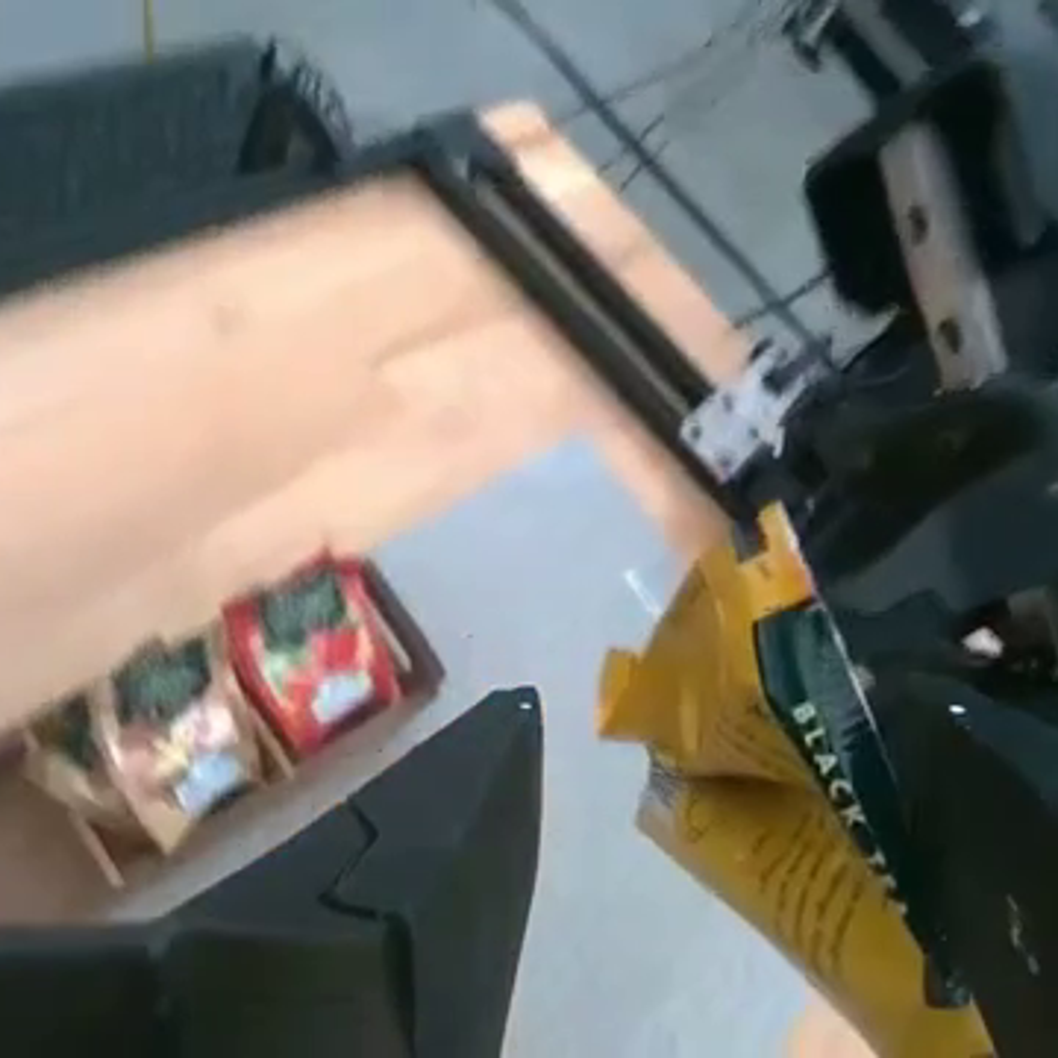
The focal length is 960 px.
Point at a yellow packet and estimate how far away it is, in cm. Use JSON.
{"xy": [750, 836], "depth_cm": 11.3}
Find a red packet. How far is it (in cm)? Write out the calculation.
Pixel: (307, 636)
Endpoints: (280, 582), (351, 724)
Span in pixels = √((351 − 280)² + (724 − 582)²) = 159 px
Real span ≈ 7.2 cm
Depth = focal length × real span ÷ span in pixels = 960 × 7.2 ÷ 159 = 43.5 cm
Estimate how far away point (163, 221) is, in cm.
55.7
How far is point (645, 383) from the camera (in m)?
0.721
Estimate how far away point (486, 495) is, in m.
0.607
